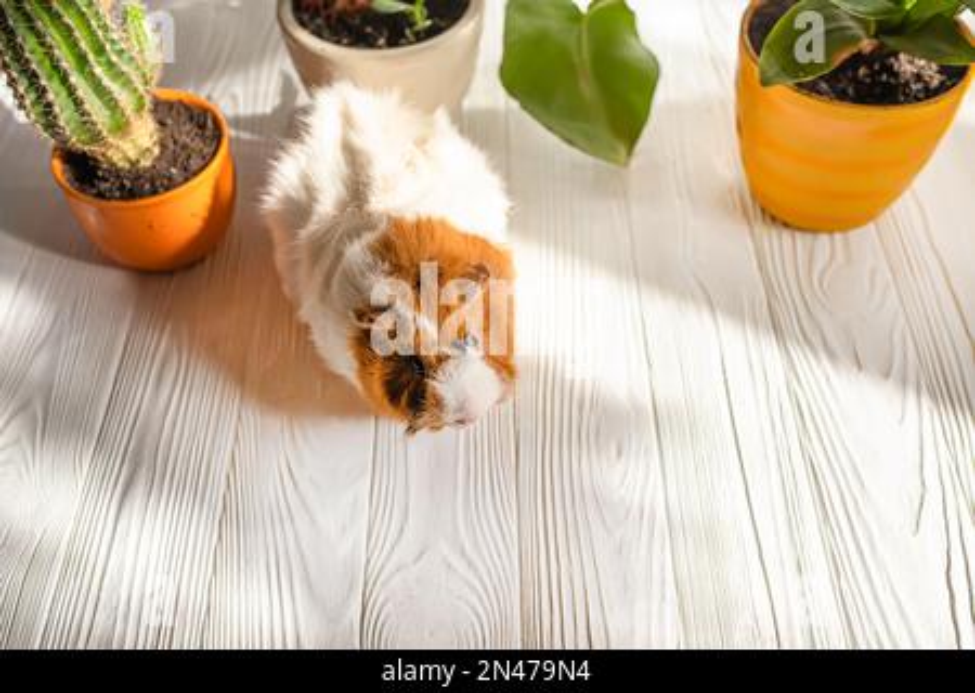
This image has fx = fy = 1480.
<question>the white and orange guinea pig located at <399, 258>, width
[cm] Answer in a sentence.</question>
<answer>I'd estimate 13 centimetres.</answer>
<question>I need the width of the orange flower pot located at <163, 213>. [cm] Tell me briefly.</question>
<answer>Around 11 centimetres across.</answer>
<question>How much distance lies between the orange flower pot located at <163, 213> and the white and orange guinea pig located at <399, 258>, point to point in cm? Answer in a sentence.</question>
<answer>My estimate is 18 centimetres.</answer>
